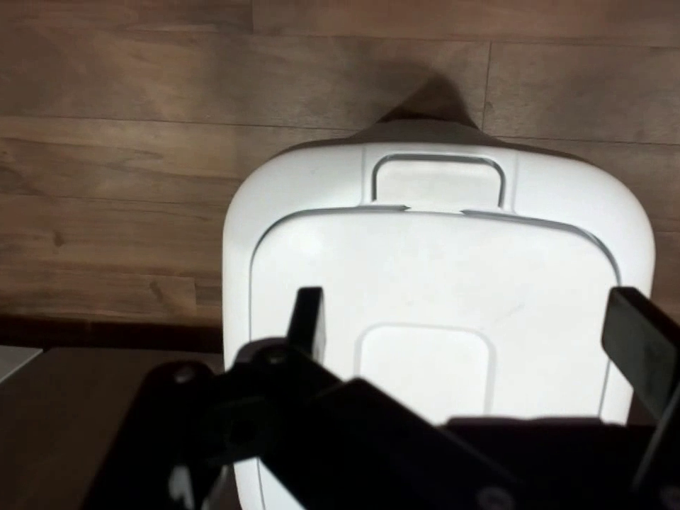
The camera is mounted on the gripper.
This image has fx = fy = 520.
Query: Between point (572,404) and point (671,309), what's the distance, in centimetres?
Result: About 70.6 centimetres
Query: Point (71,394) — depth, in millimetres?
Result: About 828 millimetres
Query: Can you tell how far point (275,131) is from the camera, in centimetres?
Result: About 93.4 centimetres
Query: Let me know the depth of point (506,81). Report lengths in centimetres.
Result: About 84.7 centimetres
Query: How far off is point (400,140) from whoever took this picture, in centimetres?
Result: About 32.8 centimetres
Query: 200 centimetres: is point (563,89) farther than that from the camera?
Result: No
